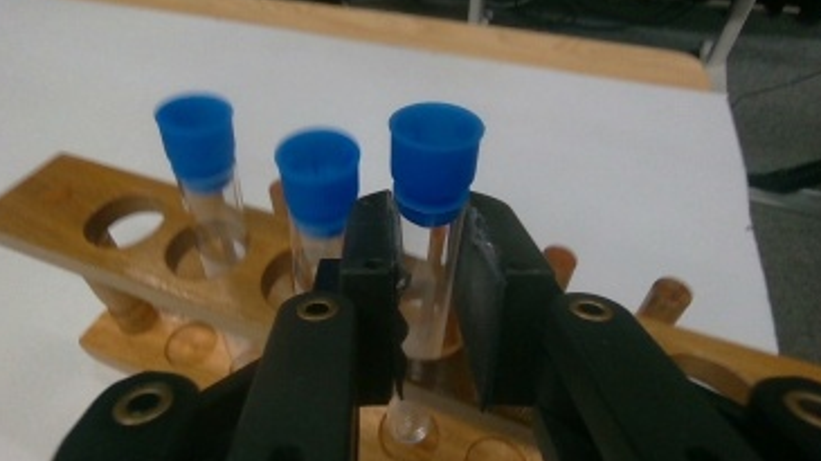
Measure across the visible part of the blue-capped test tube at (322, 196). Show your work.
Actual size ≈ 2.4 cm
Edge pixels: (313, 129), (332, 258)
Size in pixels = sqrt((332 - 313)^2 + (258 - 129)^2) = 130 px
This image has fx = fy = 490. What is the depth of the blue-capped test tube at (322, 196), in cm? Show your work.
Depth = focal length * actual size / size in pixels = 490 * 2.4 / 130 = 9.0 cm
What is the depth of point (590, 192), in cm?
26.2
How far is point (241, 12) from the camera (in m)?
0.489
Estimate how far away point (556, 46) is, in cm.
41.7
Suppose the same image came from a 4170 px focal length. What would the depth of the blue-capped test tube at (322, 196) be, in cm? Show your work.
Depth = focal length * actual size / size in pixels = 4170 * 2.4 / 130 = 77.0 cm
